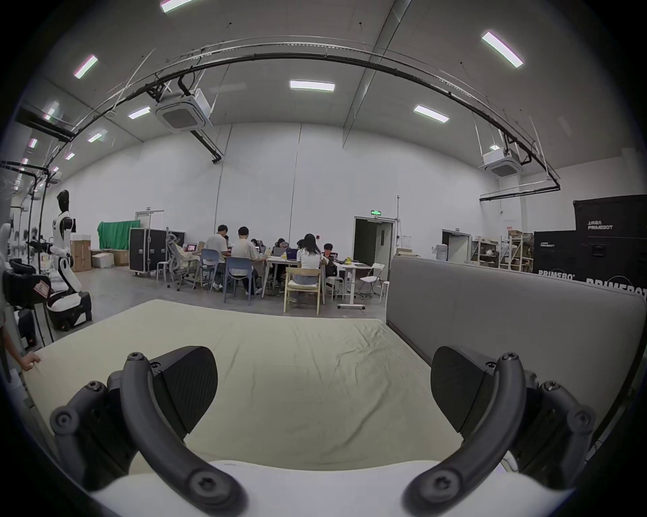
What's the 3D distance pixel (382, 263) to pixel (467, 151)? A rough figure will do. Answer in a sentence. They're about 6.2 m apart.
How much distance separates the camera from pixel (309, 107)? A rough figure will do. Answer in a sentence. Its depth is about 4.9 m.
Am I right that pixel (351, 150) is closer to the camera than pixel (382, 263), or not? yes
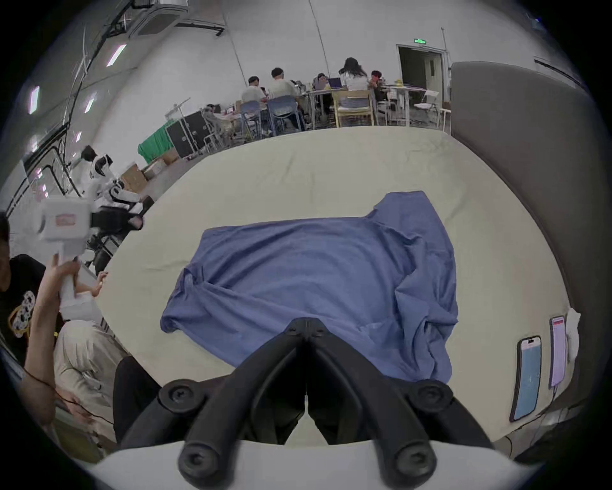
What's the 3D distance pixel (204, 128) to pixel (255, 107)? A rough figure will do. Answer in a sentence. They're about 2.8 m apart.
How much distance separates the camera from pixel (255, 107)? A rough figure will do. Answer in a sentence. Its depth is about 2.6 m.
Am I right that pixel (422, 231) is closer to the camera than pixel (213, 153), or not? yes
